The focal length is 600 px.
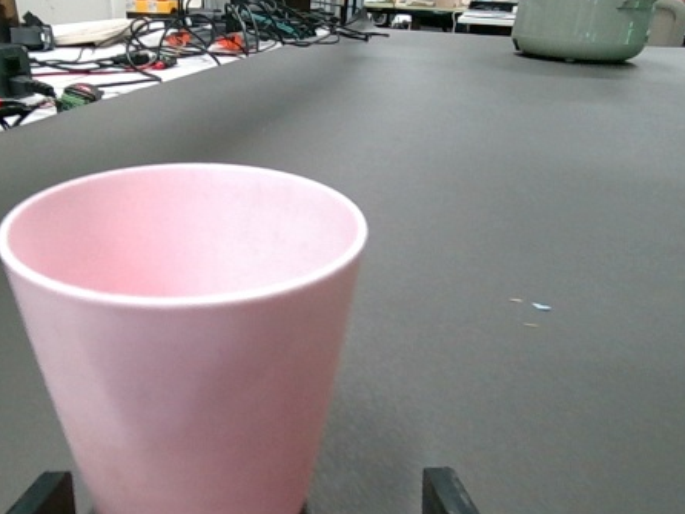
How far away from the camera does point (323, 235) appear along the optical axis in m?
0.145

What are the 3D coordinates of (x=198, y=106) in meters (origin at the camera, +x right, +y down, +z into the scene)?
(-0.154, -0.160, 0.629)

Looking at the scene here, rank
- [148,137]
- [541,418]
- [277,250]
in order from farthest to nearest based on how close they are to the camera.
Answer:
[148,137] > [541,418] > [277,250]

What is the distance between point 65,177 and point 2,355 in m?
0.219

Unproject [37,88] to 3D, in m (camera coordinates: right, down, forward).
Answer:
(-0.322, -0.179, 0.607)

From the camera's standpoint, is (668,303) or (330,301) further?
(668,303)

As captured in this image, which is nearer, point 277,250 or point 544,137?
point 277,250

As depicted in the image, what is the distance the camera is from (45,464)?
163 mm

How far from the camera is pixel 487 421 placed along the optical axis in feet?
0.651

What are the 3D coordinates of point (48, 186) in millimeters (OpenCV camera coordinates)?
(-194, -47, 378)

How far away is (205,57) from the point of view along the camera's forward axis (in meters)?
1.032

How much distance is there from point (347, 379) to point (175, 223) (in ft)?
0.297

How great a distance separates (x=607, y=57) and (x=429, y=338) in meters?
1.083

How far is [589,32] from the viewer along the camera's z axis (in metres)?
1.122

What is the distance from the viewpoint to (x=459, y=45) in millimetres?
1374

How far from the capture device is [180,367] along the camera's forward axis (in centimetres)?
9.9

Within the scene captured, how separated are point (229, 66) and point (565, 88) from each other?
49.1 cm

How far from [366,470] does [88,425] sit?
0.290ft

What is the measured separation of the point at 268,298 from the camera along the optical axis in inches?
3.81

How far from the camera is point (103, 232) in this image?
0.144m

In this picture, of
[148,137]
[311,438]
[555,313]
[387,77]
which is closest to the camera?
[311,438]

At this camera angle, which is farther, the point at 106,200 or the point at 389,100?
the point at 389,100

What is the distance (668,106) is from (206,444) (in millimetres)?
826
